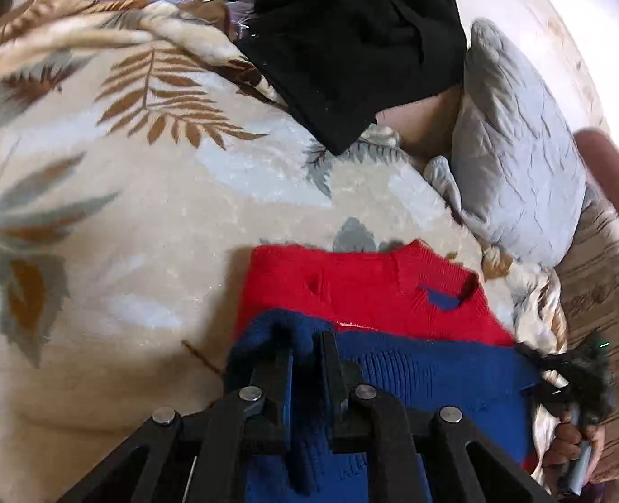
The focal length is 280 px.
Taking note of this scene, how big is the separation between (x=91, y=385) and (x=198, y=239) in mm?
102

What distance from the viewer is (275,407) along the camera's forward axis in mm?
71

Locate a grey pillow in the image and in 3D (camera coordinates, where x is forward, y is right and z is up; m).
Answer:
(520, 160), at (0.317, 0.322, 0.145)

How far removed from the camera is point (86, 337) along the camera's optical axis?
91 mm

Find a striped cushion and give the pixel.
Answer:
[609,318]

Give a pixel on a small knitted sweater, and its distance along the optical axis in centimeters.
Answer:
[370, 291], 20.5 centimeters

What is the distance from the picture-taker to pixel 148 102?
175mm

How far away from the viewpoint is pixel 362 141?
32.8 centimetres

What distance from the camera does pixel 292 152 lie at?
0.806ft

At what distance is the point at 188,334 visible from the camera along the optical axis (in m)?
0.125

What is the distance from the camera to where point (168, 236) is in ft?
0.470

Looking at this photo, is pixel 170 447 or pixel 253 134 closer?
pixel 170 447

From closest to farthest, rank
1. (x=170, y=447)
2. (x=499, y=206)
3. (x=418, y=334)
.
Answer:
(x=170, y=447) < (x=418, y=334) < (x=499, y=206)

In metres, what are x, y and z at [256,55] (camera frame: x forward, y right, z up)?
(0.248, -0.057, 0.218)

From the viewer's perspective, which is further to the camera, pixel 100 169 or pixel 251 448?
pixel 100 169

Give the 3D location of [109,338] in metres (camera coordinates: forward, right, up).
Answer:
(0.097, -0.091, -0.038)

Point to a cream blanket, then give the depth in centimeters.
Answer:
[99, 226], 12.2 centimeters

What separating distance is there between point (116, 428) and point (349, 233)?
0.217 m

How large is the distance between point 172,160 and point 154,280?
0.289 ft

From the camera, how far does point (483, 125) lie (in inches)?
12.43

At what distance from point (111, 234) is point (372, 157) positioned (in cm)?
28.7
